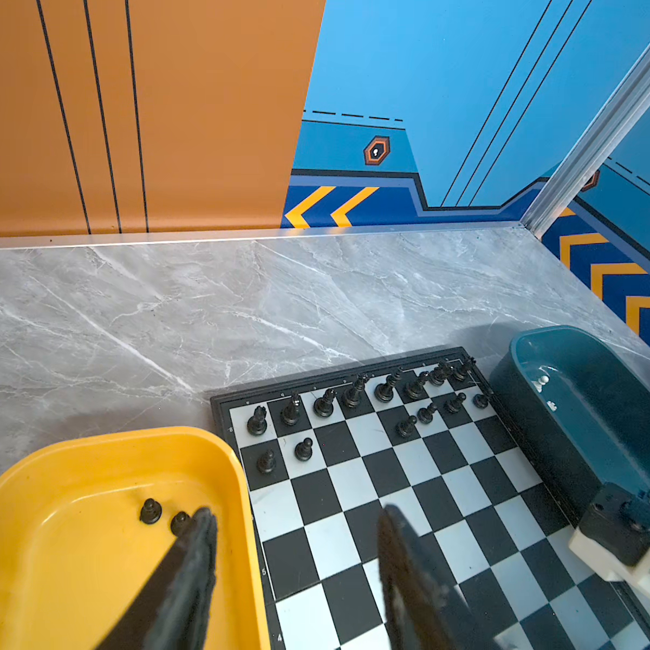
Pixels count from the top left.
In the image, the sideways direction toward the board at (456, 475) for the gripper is right.
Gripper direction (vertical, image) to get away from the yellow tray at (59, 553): up.
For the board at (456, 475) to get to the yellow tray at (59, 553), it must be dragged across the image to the left.
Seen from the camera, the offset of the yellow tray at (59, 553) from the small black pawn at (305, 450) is 17.6 cm to the left, 5.0 cm down and 5.6 cm back.
